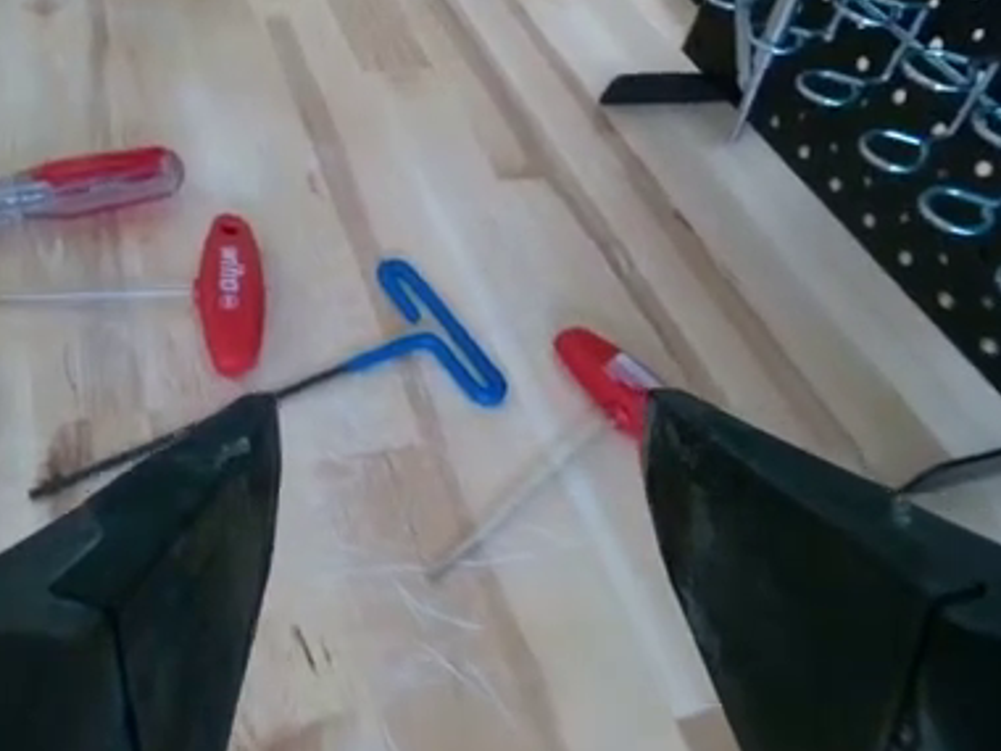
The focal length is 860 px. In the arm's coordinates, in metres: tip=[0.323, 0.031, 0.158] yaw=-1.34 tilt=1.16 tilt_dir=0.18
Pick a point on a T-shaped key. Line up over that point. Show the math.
T-shaped key: at (425, 333)
Where the gripper would land: below the picture
Offset right in the picture ~ 0.027 m
Offset up in the picture ~ 0.165 m
Picture right, in the arm's axes = (cos(yaw), sin(yaw)) = (cos(-1.34), sin(-1.34)) = (0.229, -0.973)
Picture up, in the arm's axes = (-sin(yaw), cos(yaw)) = (0.973, 0.229)
Move = offset right * picture right + offset up * picture up = 0.027 * (0.229, -0.973) + 0.165 * (0.973, 0.229) = (0.167, 0.012) m
Target = tip + move = (0.323, 0.031) + (0.167, 0.012) = (0.490, 0.043) m
Length of the move = sqrt(0.167**2 + 0.012**2) = 0.167 m
Lined up to begin with (within 0.02 m)? 0.167 >= 0.02, so no
